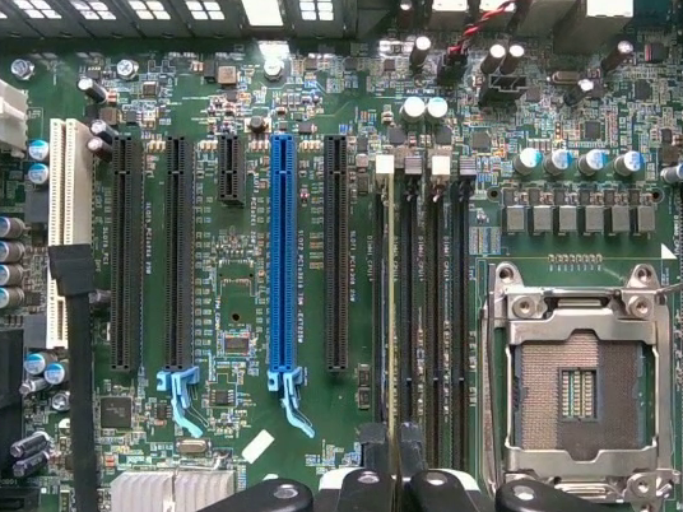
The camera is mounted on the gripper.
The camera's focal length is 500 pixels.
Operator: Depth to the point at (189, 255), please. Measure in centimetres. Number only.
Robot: 19.8
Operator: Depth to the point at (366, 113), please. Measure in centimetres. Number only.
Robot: 20.2
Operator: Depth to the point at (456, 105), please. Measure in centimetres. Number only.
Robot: 20.2
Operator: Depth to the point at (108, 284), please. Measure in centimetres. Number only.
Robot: 20.0
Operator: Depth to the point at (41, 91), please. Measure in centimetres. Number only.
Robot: 20.5
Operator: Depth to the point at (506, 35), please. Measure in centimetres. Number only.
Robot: 20.1
